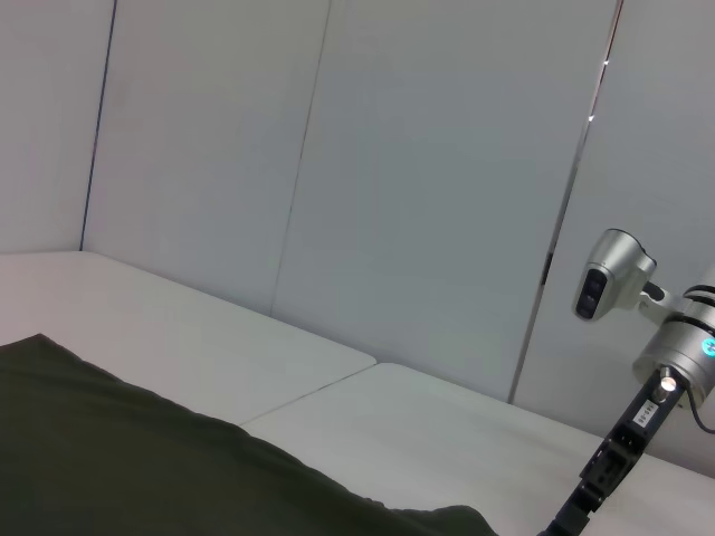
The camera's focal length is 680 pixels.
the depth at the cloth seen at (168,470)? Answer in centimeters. 50.1 centimeters.
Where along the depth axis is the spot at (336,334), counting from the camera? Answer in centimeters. 93.8 centimeters.
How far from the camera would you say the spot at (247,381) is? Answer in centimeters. 72.0 centimeters.
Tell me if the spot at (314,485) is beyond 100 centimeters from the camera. No.
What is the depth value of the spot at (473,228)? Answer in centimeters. 84.1 centimeters.
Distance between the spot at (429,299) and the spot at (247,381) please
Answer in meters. 0.273 meters.
